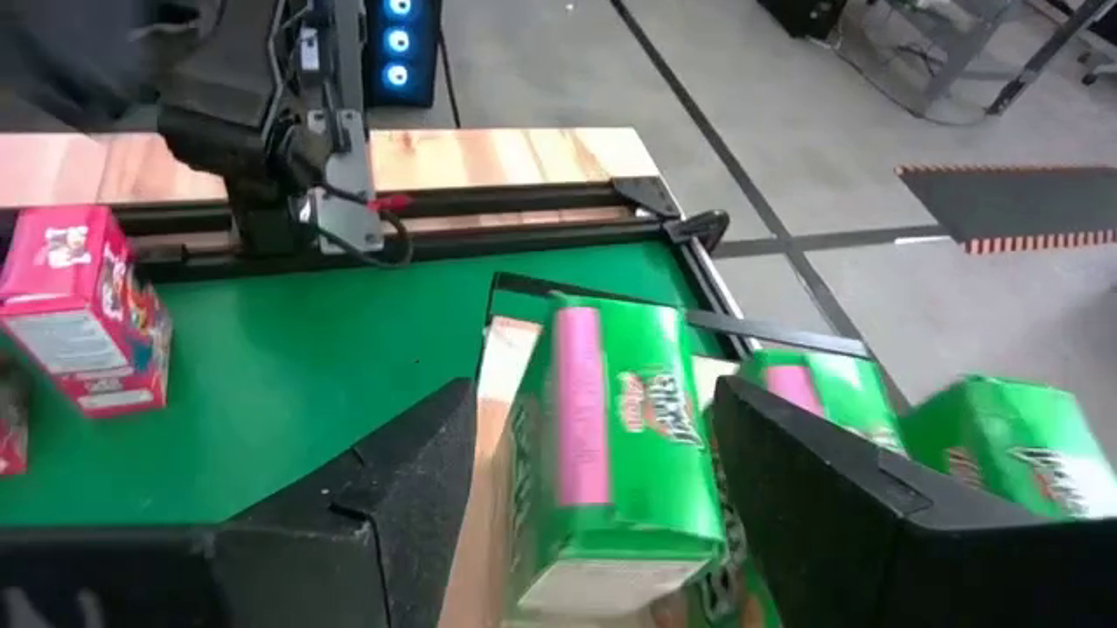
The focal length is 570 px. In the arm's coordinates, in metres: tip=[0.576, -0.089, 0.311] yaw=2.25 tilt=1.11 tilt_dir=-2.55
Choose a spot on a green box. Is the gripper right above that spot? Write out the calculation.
Green box: at (609, 456)
Spot straight below the gripper: (579, 470)
Gap right in the picture ≈ 0.007 m
Gap up in the picture ≈ 0.004 m
Picture right, in the arm's axes = (cos(yaw), sin(yaw)) = (cos(2.25), sin(2.25)) = (-0.628, 0.778)
Picture up, in the arm's axes = (-sin(yaw), cos(yaw)) = (-0.778, -0.628)
Move = gap right × picture right + gap up × picture up = 0.007 × (-0.628, 0.778) + 0.004 × (-0.778, -0.628) = (-0.008, 0.003) m
Target = tip + move = (0.576, -0.089) + (-0.008, 0.003) = (0.568, -0.086) m
Length of the move = √((-0.008)² + 0.003²) = 0.009 m
Lined up (within 0.02 m)? 0.009 < 0.02, so yes
